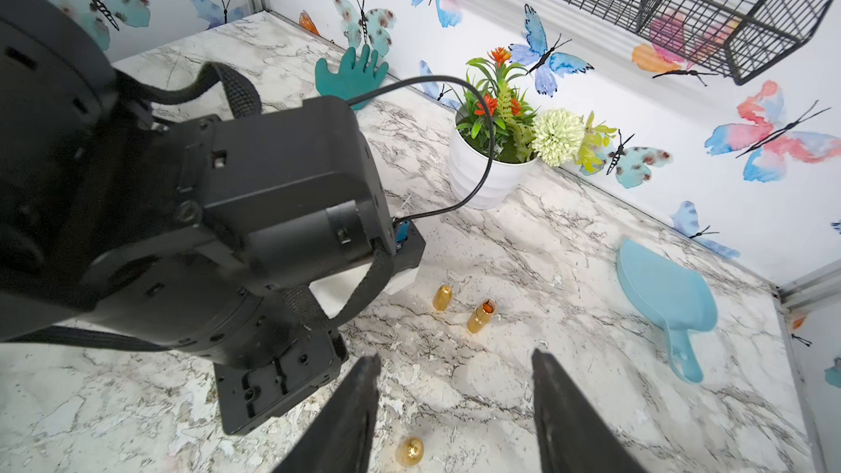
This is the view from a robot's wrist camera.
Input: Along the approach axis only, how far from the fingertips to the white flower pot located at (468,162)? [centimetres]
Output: 31.7 centimeters
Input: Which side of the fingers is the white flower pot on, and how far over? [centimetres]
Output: right 2.4 centimeters
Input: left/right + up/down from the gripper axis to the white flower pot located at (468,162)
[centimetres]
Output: right 2.4 centimeters, then down 5.6 centimeters
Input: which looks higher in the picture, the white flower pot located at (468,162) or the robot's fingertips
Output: the white flower pot located at (468,162)
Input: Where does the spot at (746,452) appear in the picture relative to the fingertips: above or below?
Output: below
